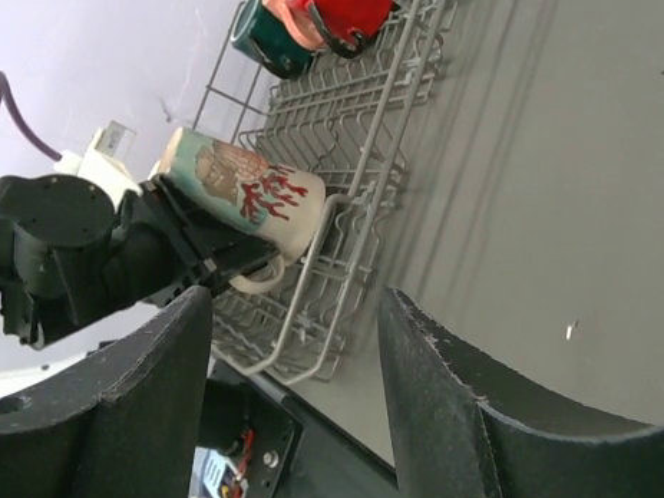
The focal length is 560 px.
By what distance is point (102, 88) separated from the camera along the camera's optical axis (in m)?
0.724

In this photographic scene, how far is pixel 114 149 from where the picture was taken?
1.426ft

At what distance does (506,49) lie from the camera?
415 mm

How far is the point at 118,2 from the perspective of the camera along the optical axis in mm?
718

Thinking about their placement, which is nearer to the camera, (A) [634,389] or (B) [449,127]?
(A) [634,389]

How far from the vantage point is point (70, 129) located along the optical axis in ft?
2.336

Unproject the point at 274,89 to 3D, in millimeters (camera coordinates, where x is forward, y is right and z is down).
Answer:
(781, -81, -225)

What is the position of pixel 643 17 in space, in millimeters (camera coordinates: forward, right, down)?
(326, 182, -135)

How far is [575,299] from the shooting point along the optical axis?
308mm

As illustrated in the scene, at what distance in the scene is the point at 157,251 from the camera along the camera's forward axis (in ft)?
1.343

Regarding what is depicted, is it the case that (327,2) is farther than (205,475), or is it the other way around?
(205,475)

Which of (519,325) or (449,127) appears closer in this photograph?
(519,325)

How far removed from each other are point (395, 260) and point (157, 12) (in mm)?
533

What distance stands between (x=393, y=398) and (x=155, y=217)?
0.328 m

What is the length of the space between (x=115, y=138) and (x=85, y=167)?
0.034 metres

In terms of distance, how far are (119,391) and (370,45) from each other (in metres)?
0.557

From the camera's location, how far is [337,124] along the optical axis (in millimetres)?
596

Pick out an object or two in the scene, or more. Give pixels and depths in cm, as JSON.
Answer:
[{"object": "rack", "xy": [336, 147], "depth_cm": 58.4}]
